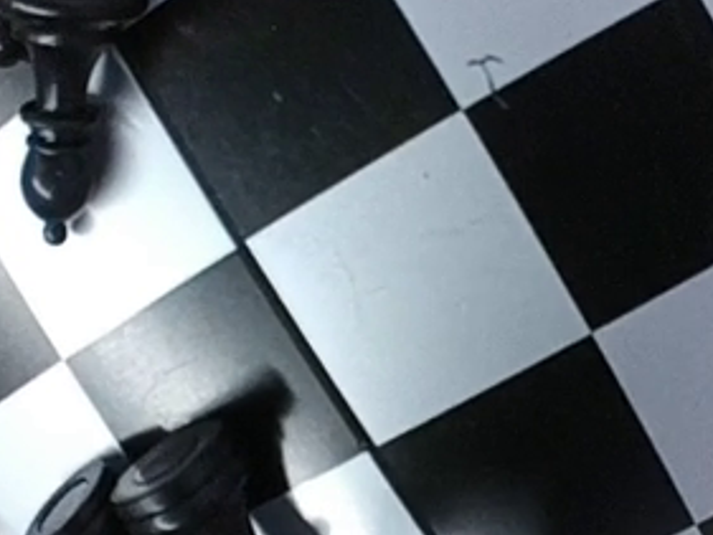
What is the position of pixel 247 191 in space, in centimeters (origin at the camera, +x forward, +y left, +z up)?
(10.8, 1.4, 0.9)

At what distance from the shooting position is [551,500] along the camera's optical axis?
0.361ft

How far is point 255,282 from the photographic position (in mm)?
110

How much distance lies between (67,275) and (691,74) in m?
0.09

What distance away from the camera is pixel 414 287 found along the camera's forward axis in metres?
0.11

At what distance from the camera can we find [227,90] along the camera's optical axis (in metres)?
0.11

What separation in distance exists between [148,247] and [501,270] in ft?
0.15

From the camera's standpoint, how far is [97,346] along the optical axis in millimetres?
117

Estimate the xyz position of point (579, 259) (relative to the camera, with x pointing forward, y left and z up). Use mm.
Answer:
(103, -27, 1)

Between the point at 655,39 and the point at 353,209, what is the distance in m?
0.04

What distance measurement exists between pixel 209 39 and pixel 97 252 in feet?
0.10

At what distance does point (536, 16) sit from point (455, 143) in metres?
0.02

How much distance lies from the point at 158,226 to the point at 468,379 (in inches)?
1.74

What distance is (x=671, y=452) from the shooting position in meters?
0.11

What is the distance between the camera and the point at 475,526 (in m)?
0.11

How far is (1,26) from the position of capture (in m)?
0.10

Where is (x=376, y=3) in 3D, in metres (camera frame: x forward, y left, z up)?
(0.100, -0.002, 0.031)

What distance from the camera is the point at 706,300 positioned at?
10.1cm
